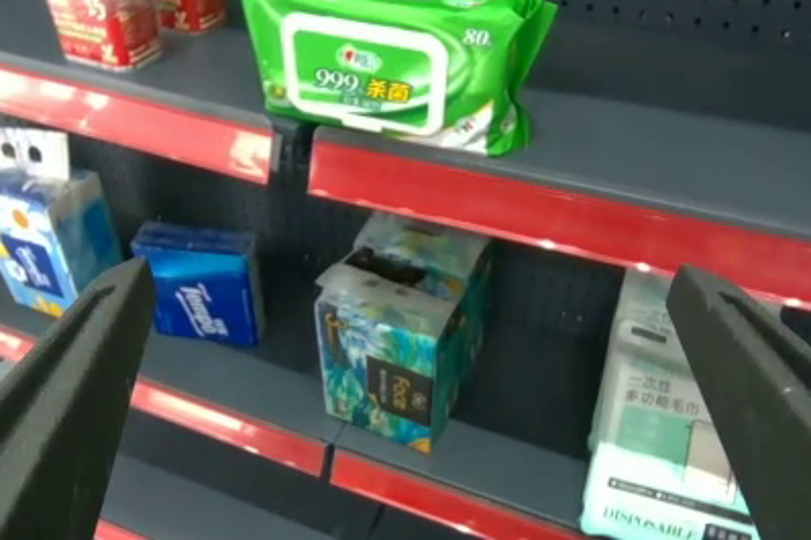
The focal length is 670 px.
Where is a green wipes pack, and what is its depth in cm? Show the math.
Position in the image: (390, 39)
Edges: (249, 33), (528, 70)
Size in pixels = √((528 − 249)² + (70 − 33)²) = 281 px
Real size ≈ 19.0 cm
Distance from the camera = focal length × real size / size in pixels = 670 × 19.0 / 281 = 45.3 cm
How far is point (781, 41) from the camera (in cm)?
59.6
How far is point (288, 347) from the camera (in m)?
0.873
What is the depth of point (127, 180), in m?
1.004
